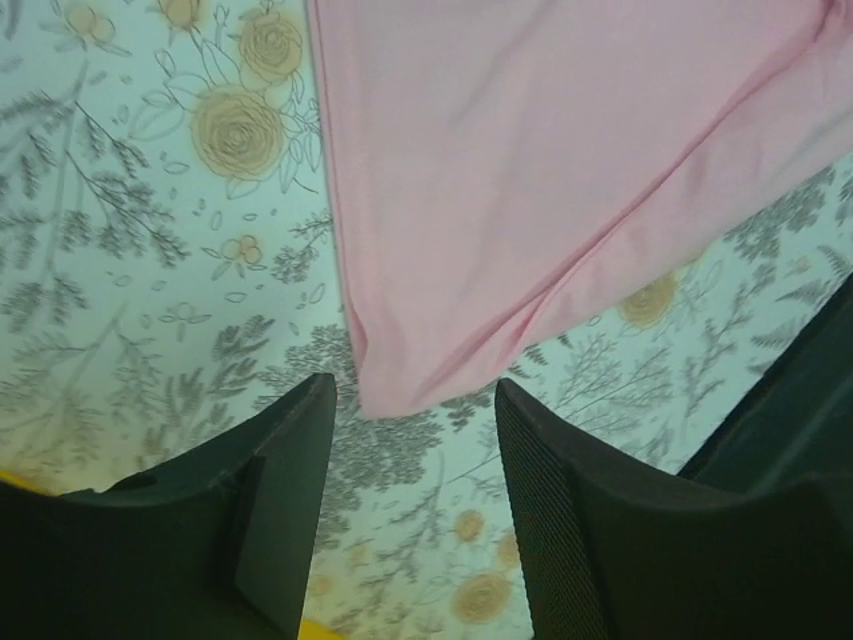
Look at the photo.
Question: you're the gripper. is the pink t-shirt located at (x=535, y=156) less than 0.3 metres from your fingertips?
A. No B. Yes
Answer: B

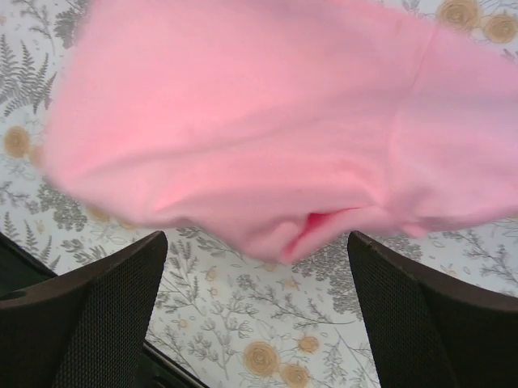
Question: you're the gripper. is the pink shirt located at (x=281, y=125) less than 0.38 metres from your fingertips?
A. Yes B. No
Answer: A

